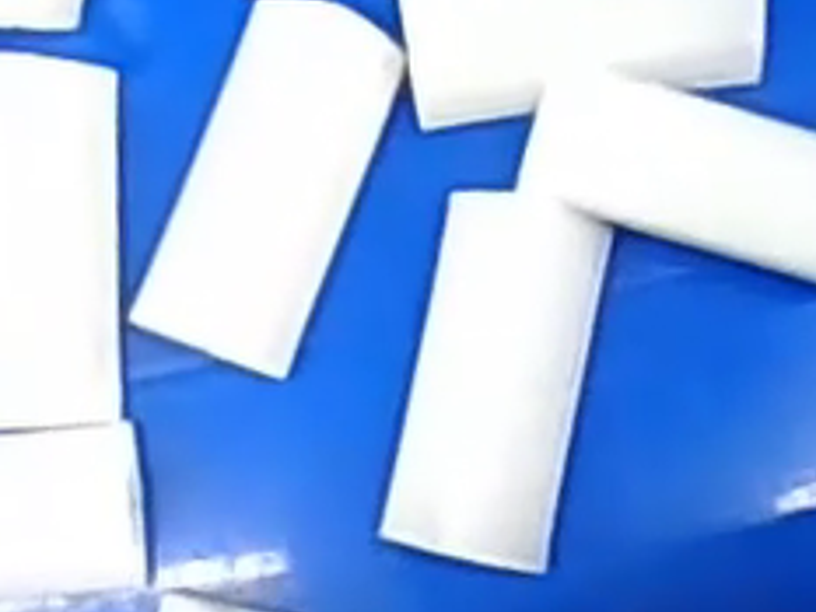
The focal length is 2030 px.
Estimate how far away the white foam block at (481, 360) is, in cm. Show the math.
Edges: (534, 197), (460, 564)
True size: about 4.7 cm
Apparent size = sqrt((534 - 460)^2 + (564 - 197)^2) = 374 px
Depth = focal length * true size / apparent size = 2030 * 4.7 / 374 = 25.5 cm
